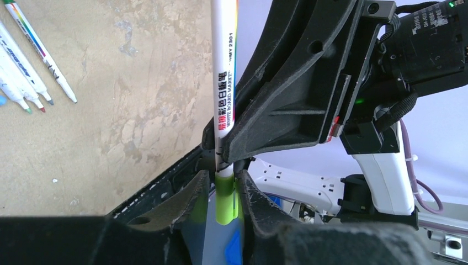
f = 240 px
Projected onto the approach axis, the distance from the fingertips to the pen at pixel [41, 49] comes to 181 mm.
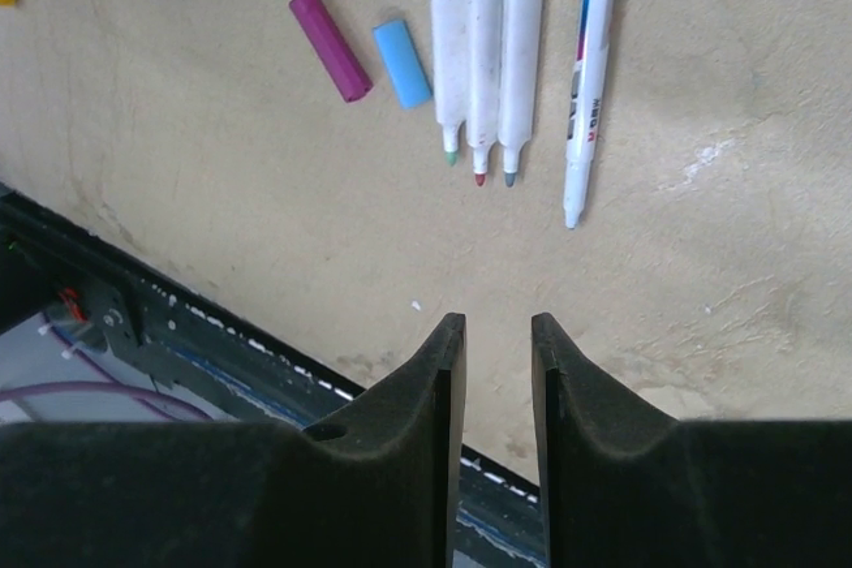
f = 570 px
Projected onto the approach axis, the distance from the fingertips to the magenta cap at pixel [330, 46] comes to 114 mm.
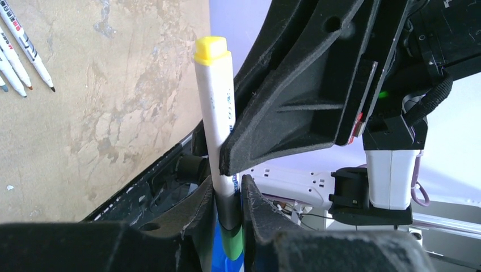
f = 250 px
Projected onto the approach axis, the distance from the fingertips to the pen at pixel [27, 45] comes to 155 mm.
